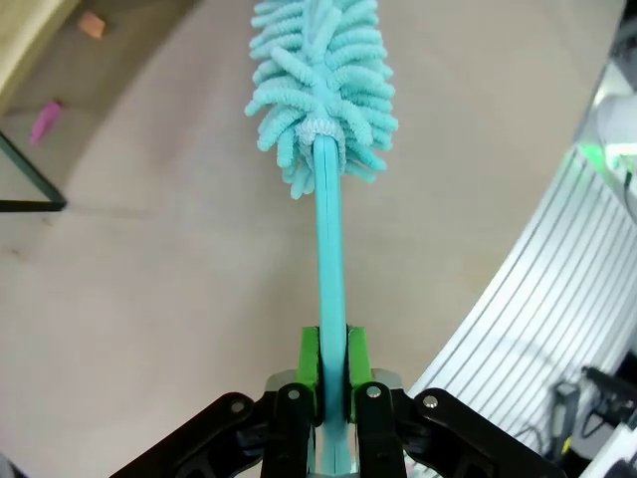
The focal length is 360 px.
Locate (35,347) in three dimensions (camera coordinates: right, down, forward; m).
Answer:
(-0.325, 0.114, 0.300)

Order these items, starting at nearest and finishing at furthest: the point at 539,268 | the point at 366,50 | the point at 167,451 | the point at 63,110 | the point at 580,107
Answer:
the point at 167,451 < the point at 366,50 < the point at 63,110 < the point at 580,107 < the point at 539,268

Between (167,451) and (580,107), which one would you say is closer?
(167,451)

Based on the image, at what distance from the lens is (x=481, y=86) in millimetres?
328

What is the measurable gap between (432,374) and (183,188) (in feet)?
1.386

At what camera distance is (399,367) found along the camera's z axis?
1.121ft

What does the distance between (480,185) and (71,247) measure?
0.415 m

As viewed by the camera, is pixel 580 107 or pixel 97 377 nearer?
pixel 97 377

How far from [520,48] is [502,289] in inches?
13.50

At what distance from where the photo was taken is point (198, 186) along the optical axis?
12.18 inches

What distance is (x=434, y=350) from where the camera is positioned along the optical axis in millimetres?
344

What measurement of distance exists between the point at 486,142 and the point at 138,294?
37.3cm

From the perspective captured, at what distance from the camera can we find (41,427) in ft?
1.003

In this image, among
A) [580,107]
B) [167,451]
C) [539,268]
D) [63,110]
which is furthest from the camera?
[539,268]

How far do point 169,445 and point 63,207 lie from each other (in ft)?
1.041

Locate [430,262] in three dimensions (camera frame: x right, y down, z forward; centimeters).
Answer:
(10.1, 1.6, 33.6)

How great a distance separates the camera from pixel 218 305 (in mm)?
319

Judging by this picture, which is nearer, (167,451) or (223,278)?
(167,451)

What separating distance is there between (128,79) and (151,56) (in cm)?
3.2

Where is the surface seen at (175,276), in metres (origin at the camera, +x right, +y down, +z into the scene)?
(-0.137, 0.028, 0.313)

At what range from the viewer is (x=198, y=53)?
0.981 feet

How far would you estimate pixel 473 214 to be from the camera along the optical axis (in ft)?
1.107

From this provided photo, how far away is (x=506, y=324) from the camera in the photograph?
507mm
